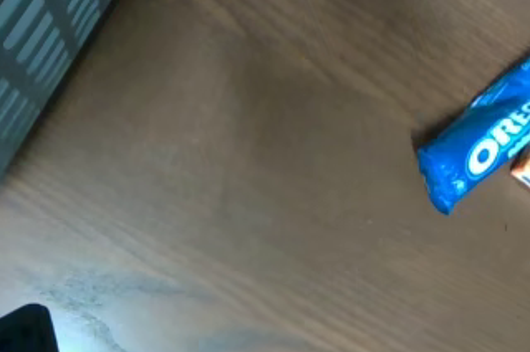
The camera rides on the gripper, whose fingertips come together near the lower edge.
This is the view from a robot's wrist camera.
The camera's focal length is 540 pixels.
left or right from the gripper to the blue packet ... Right
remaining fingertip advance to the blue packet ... 311 millimeters
